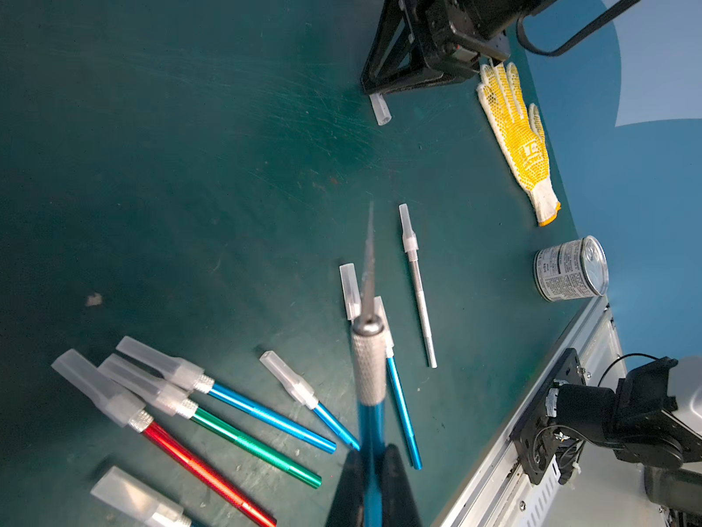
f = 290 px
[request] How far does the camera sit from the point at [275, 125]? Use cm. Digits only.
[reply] 21.6
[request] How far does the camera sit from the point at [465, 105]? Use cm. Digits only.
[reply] 34.8
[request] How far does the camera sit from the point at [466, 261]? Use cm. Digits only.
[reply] 31.1
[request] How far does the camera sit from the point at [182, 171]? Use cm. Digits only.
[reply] 18.0
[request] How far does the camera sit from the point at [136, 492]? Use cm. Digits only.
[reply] 14.2
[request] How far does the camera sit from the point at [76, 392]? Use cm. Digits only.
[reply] 14.3
